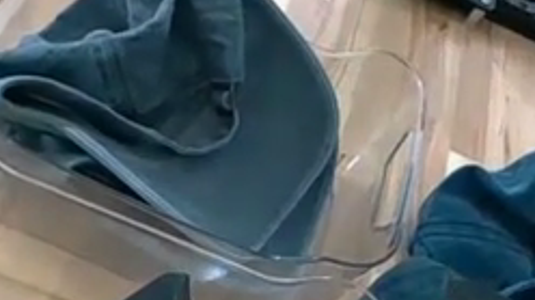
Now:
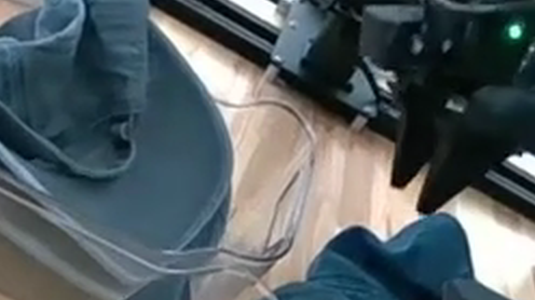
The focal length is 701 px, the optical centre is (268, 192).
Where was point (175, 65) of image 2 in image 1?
[272, 18]
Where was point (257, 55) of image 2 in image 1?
out of view
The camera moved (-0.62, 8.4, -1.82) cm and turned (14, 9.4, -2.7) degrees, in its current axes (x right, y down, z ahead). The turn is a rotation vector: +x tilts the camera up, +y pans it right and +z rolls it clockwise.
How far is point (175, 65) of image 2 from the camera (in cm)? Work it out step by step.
Match in image 1: (272, 18)
Lens distortion: small
Without the rotation = (272, 18) rotated by (-14, -9.4, 2.7) degrees = (161, 190)
Parallax in y = 190 - 65 = 125 px
Pixels from centre = 190 - 192 = -2 px
Depth = (focal length * move down - pixels from centre * move ahead) / parallax = (701 * 8.4 - (-2) * (-1.82)) / 125 = (5888.4 - 3.64) / 125 = 5884.76 / 125 = 47.1 cm
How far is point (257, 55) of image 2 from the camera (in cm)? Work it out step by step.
Match in image 1: out of view, so can't triangulate
Estimated depth ≈ 78.2 cm
